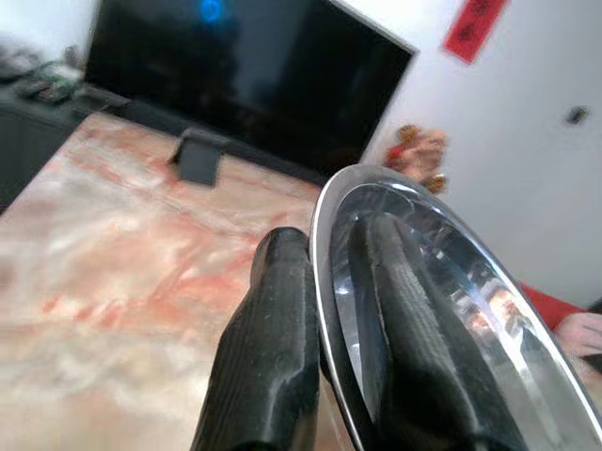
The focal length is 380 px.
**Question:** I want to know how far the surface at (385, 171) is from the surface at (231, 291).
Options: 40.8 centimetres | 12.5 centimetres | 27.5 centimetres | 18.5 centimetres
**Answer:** 27.5 centimetres

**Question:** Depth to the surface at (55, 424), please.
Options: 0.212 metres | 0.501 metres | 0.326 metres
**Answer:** 0.212 metres

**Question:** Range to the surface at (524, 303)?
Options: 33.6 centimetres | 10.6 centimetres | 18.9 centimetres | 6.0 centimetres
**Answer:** 18.9 centimetres

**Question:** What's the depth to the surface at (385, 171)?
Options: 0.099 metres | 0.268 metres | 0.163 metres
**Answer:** 0.163 metres

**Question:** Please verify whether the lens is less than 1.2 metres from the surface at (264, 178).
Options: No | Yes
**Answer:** Yes

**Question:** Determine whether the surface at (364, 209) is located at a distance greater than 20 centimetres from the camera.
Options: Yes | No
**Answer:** No

